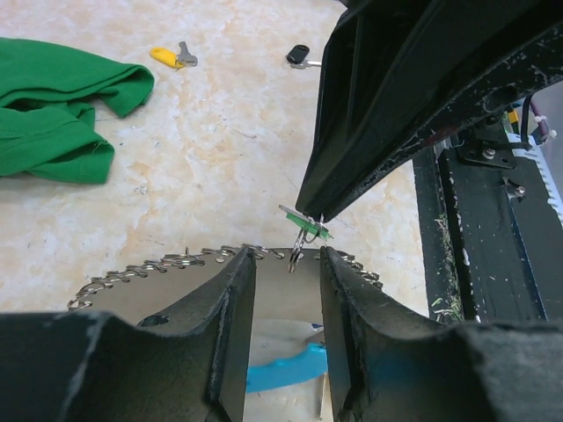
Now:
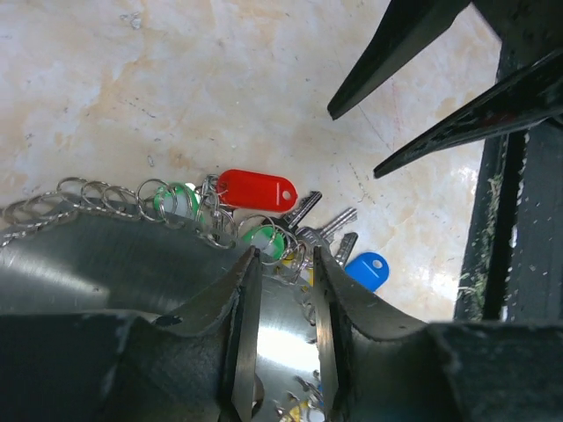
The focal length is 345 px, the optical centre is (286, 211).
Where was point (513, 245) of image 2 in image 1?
[468, 264]
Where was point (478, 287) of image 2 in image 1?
[454, 307]
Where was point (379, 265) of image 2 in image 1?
hidden
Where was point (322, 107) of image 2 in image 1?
[279, 206]
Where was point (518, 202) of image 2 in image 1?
[461, 229]
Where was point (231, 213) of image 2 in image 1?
hidden
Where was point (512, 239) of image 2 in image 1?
[465, 259]
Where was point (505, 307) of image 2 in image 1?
[477, 316]
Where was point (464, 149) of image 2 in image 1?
[399, 203]
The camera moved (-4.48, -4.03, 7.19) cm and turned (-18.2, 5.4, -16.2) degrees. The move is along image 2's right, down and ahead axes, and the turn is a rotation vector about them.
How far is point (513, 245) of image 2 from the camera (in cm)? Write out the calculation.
Match in image 1: (468, 264)
Lens distortion: small
Without the rotation = (468, 264) rotated by (18.2, -5.4, 16.2) degrees = (420, 197)
Disparity in x = 420 - 513 = -93 px
Pixels from centre = 420 - 286 = 134 px
Depth = (focal length * move right - pixels from centre * move ahead) / disparity = (345 * (-4.48) - 134 * 7.19) / (-93) = (-1545.6 - 963.46) / (-93) = -2509.06 / (-93) = 27.0 cm
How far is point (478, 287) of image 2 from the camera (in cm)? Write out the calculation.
Match in image 1: (454, 307)
Lens distortion: small
Without the rotation = (454, 307) rotated by (18.2, -5.4, 16.2) degrees = (393, 230)
Disparity in x = 393 - 478 = -85 px
Pixels from centre = 393 - 286 = 107 px
Depth = (focal length * move right - pixels from centre * move ahead) / disparity = (345 * (-4.48) - 107 * 7.19) / (-85) = (-1545.6 - 769.33) / (-85) = -2314.93 / (-85) = 27.2 cm
